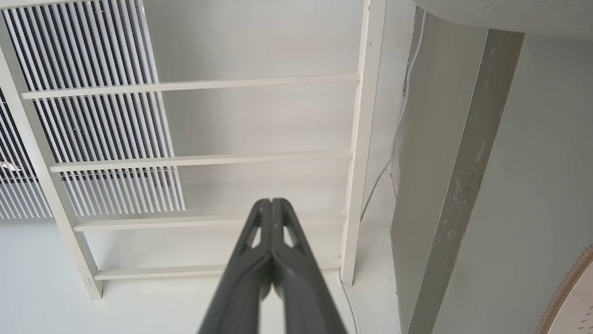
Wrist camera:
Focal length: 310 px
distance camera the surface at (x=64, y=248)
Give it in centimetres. 99
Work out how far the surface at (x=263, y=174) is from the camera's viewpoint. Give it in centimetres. 107
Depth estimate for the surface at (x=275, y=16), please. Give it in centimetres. 88
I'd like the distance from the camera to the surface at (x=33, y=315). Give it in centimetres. 90
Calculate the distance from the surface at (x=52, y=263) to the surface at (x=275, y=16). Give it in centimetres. 112
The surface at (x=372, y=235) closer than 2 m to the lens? yes
